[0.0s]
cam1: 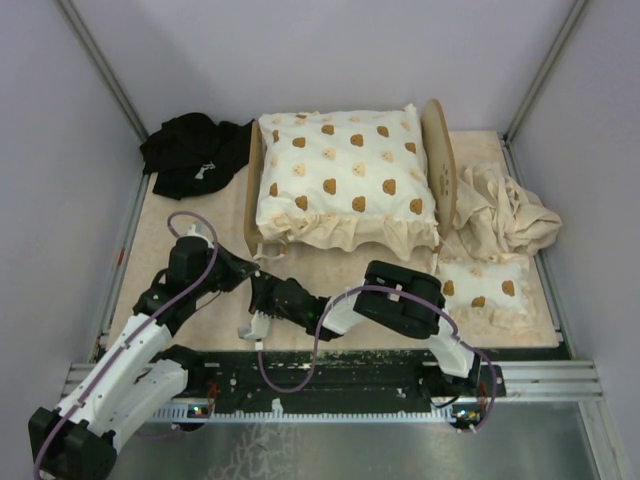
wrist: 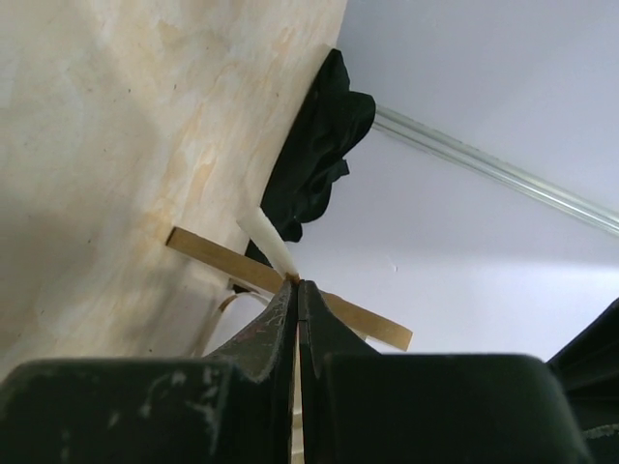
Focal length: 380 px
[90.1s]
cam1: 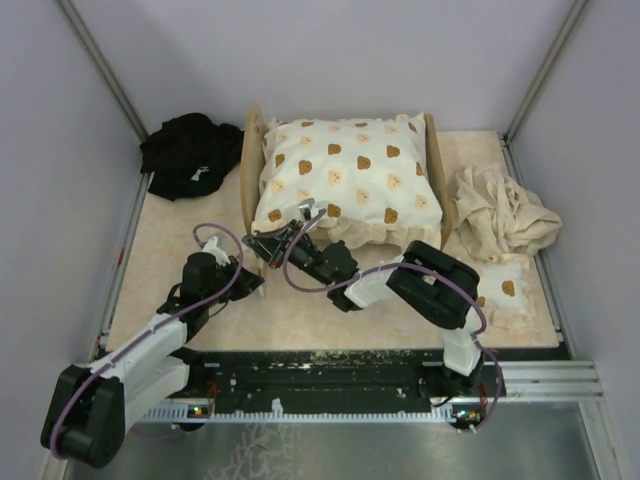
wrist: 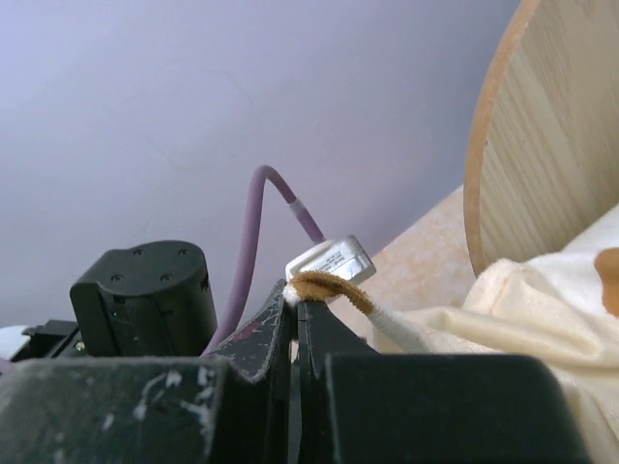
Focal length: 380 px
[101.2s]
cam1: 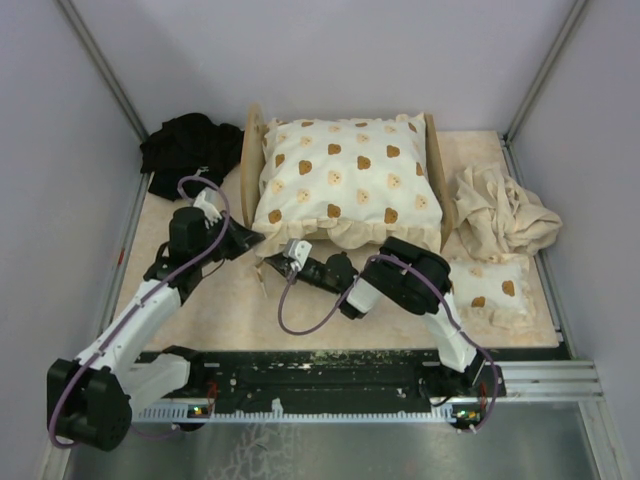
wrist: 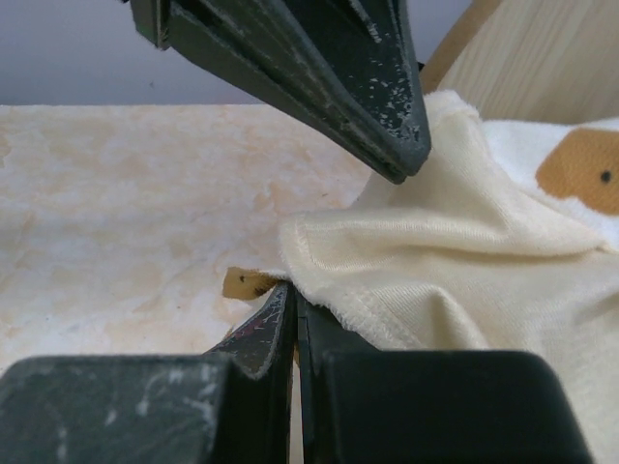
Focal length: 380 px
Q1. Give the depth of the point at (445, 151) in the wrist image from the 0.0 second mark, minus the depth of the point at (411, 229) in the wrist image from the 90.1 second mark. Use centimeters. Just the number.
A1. 19.2

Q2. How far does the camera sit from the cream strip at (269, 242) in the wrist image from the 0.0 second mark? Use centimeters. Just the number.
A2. 13.5

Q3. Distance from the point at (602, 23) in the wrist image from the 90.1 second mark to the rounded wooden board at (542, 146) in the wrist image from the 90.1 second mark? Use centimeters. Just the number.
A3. 6.2

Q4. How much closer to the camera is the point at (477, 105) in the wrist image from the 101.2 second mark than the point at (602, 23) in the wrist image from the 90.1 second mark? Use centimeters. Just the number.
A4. 2.6

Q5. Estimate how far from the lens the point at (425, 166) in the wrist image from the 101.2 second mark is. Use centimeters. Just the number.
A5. 11.9

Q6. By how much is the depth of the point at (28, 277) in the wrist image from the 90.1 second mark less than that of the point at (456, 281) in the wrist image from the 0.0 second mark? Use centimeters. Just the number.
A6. 17.6

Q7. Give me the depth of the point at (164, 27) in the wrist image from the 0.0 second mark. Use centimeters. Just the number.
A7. 11.5

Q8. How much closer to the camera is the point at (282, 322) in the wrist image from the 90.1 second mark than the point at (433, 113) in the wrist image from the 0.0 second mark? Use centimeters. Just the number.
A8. 59.4

